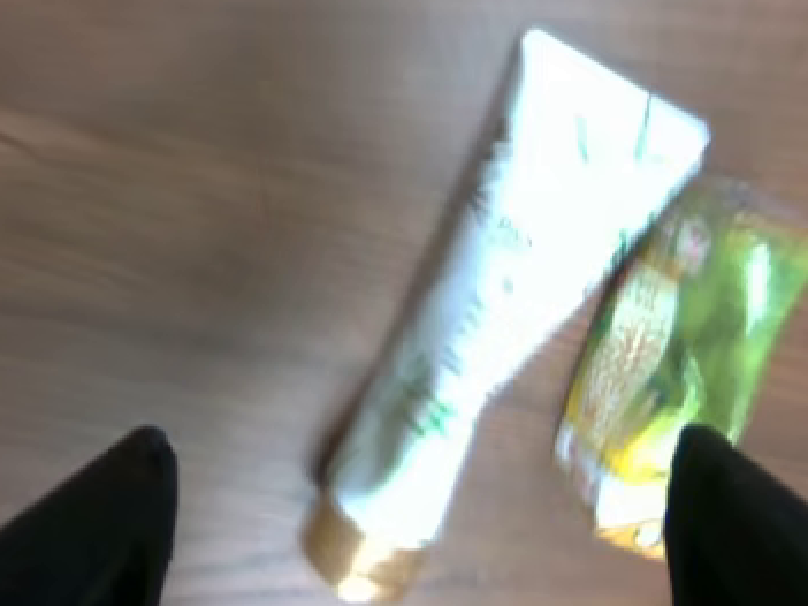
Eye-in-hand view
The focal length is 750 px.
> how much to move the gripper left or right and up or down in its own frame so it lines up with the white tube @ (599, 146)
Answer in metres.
It's 0.065 m to the right and 0.021 m down.
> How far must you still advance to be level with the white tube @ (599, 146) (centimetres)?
It's 16.2 cm.
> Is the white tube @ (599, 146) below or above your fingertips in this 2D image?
In the 2D image, the white tube @ (599, 146) is above the fingertips.
